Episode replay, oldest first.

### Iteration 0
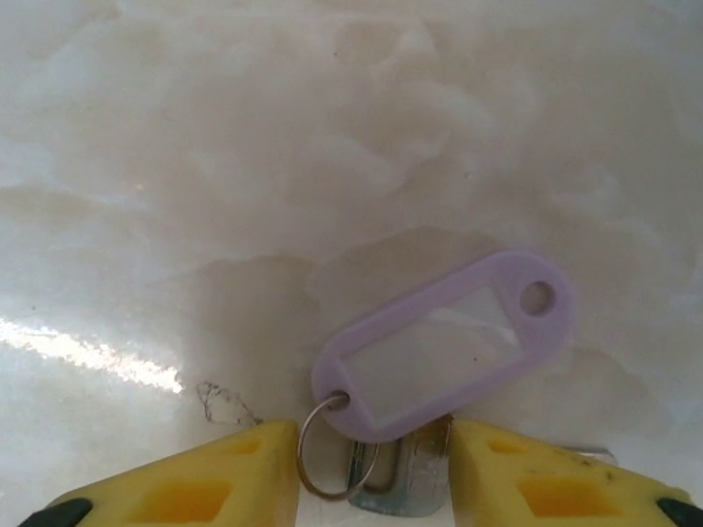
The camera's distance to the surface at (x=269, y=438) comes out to 0.083 metres.

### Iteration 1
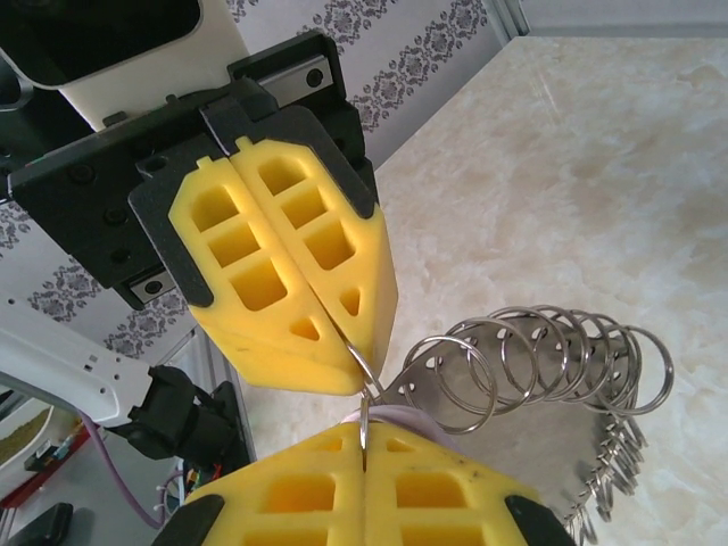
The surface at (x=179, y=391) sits 0.508 metres from the camera.
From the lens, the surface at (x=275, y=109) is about 0.119 metres away.

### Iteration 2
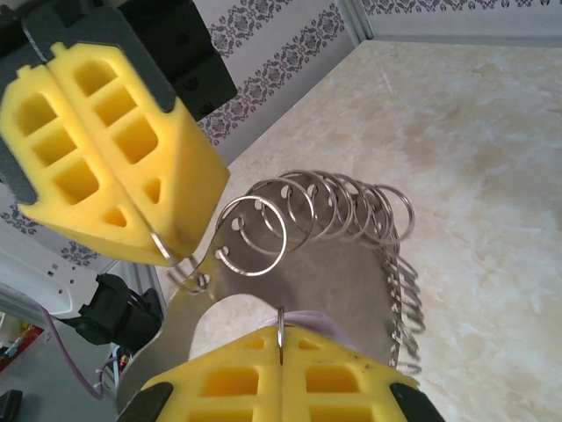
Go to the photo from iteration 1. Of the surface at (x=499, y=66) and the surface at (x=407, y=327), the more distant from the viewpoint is the surface at (x=499, y=66).
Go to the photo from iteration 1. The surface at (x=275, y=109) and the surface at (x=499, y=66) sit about 0.732 metres from each other.
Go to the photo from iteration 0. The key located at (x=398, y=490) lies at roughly 0.100 metres from the camera.
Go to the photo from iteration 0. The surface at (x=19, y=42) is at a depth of 0.078 metres.
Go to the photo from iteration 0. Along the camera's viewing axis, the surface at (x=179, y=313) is 0.090 metres out.
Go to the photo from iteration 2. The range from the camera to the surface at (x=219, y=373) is 0.071 metres.
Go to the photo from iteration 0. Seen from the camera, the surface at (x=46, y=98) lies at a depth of 0.080 metres.
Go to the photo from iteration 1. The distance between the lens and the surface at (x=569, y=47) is 0.648 metres.
